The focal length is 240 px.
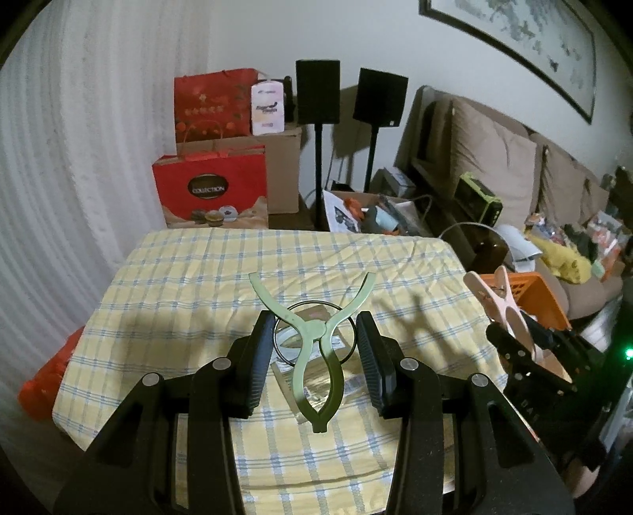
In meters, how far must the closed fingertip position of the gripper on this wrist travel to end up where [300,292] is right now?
0.184

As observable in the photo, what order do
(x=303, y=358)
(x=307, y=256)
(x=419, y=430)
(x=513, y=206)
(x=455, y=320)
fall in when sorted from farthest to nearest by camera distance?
1. (x=513, y=206)
2. (x=307, y=256)
3. (x=455, y=320)
4. (x=303, y=358)
5. (x=419, y=430)

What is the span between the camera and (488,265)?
0.471 m

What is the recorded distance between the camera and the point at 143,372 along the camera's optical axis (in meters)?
0.200

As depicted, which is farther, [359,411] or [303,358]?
[359,411]

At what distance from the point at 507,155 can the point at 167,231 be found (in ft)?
3.994

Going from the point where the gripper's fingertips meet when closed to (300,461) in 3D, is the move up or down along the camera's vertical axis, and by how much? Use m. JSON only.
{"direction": "down", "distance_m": 0.142}

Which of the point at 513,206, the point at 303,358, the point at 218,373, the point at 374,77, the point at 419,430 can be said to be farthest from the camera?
the point at 513,206

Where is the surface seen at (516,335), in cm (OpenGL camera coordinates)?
(20.6, -8.2, -17.5)

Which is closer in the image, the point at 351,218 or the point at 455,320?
the point at 455,320

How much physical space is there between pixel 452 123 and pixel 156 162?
104.5 cm

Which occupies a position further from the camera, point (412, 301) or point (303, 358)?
point (412, 301)

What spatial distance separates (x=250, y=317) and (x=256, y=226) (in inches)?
17.94

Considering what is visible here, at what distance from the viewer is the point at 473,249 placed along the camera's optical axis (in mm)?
503

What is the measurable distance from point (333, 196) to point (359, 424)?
685 mm

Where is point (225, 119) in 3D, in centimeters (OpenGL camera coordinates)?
(-25.0, 38.1, -57.7)

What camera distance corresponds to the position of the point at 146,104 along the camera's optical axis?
430 mm

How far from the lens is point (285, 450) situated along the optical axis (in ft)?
0.535

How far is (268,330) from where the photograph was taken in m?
0.104

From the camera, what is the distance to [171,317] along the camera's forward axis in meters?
0.263

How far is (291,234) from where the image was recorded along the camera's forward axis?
0.405 metres

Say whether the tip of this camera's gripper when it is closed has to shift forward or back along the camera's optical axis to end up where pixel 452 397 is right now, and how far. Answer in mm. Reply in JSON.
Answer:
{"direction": "back", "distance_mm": 68}

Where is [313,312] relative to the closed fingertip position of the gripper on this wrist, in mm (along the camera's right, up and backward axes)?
(-1, -34, -158)

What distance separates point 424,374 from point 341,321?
0.174 feet

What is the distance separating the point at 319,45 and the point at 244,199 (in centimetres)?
74.6

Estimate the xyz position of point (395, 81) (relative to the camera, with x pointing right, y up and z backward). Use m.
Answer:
(0.295, 0.635, -0.695)

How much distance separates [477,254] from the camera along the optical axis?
0.494 metres
